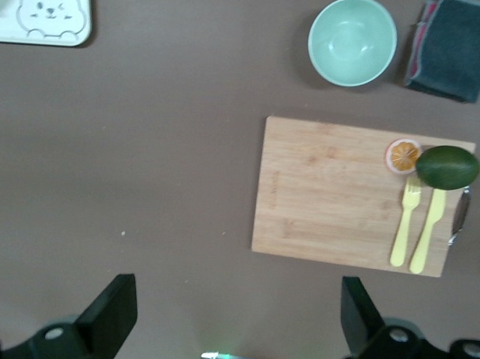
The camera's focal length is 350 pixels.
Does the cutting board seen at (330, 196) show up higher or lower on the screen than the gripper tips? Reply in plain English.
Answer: The cutting board seen at (330, 196) is higher in the photo.
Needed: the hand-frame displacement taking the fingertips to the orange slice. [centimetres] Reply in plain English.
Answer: Shift 23 centimeters to the right, 2 centimeters up and 39 centimeters forward.
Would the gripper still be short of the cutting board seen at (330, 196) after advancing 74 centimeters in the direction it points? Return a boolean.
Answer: false
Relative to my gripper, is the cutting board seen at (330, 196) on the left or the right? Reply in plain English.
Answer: For the cutting board seen at (330, 196), it's right.
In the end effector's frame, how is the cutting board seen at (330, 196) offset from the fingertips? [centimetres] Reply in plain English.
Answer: In the end effector's own frame, reaching the cutting board seen at (330, 196) takes a move of 12 centimeters to the right, 5 centimeters down and 41 centimeters forward.
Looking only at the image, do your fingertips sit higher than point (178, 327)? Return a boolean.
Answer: True.
